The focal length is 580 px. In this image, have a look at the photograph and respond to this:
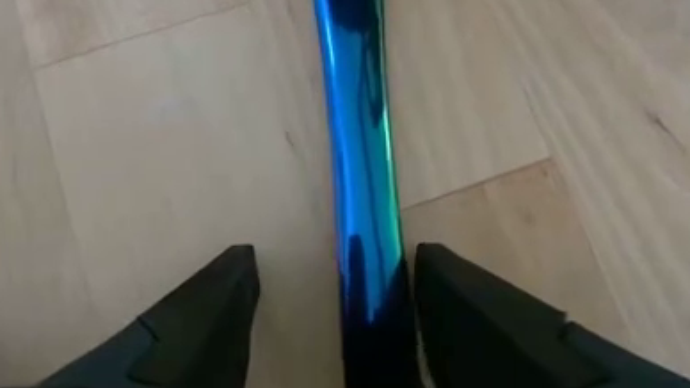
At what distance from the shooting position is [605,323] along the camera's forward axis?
109mm

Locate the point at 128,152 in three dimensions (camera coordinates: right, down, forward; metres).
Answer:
(-0.041, -0.008, 0.106)

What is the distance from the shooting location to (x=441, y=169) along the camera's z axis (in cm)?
11.1

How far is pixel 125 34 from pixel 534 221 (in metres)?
0.086

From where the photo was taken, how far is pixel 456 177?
0.363 feet

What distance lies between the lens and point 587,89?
11.5cm

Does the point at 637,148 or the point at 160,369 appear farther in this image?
the point at 637,148

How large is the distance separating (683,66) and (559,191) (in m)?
0.036

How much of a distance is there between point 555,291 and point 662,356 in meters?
0.022

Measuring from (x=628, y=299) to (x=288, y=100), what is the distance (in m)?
0.072

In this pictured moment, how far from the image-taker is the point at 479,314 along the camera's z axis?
0.081 m

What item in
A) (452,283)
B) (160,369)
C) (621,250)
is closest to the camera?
(160,369)

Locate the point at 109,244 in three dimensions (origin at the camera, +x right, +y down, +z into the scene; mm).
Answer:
(-44, 9, 103)

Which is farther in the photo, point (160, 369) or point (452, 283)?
point (452, 283)

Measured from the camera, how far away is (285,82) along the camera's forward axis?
0.362 feet

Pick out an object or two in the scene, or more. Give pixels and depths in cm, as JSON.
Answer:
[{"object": "blue knife", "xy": [349, 114], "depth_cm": 10.2}]

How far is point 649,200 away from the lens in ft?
0.371

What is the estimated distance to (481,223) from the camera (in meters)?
0.110
